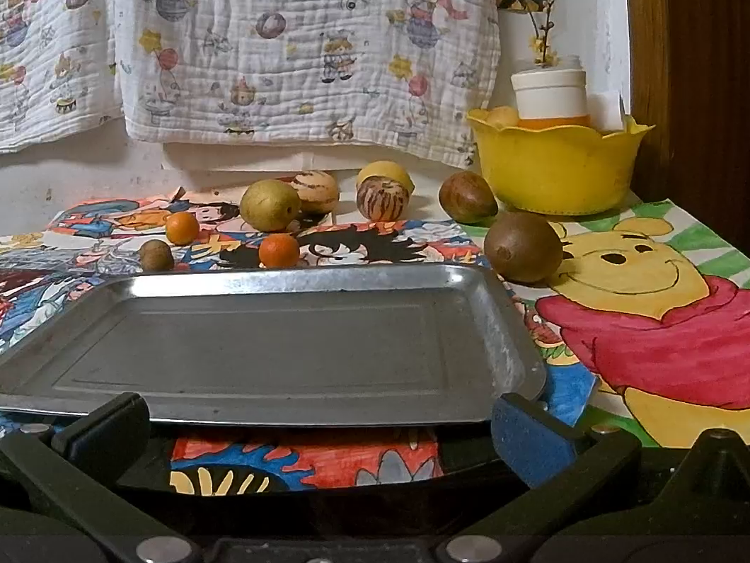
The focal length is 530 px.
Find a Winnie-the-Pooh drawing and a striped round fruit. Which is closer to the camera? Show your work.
Winnie-the-Pooh drawing: pixel (697, 352), depth ≈ 26.3 cm
Striped round fruit: pixel (383, 199), depth ≈ 53.0 cm
Depths: 26.3 < 53.0
Closer: Winnie-the-Pooh drawing
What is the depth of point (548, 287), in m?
0.37
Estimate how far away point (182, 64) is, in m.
0.59
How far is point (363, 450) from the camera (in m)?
0.22
